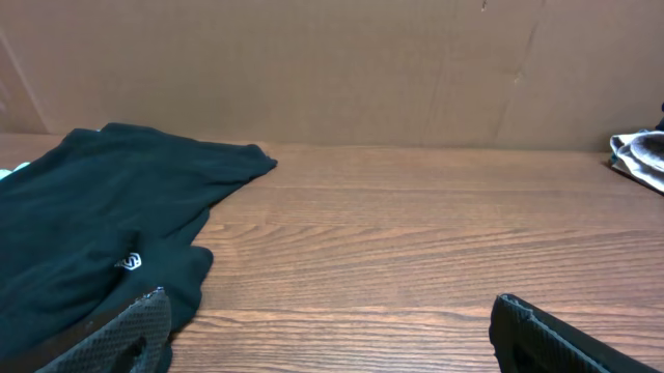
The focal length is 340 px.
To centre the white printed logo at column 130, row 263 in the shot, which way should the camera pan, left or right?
left
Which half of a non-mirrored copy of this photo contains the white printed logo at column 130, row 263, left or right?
left
